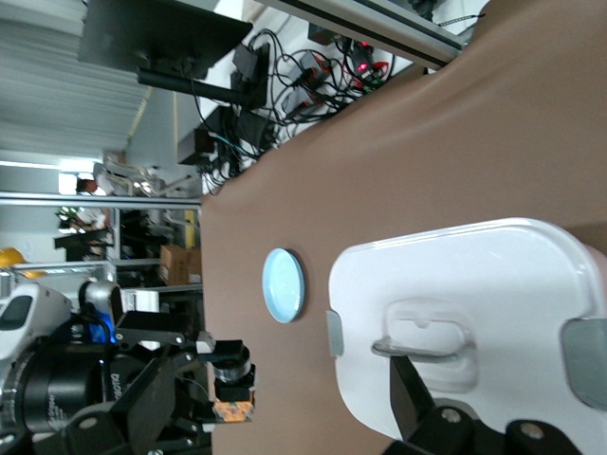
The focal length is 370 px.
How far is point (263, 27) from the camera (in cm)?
106.1
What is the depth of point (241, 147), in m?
1.124
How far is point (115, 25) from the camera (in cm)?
81.6
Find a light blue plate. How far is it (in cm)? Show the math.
Pixel: (283, 283)
Opposite edges: (284, 249), (284, 322)
Size in the image = 322 - 249 = 73 px
Real size ≈ 18.4 cm
Distance from the camera = focal length × real size / size in the image = 370 × 18.4 / 73 = 93.3 cm
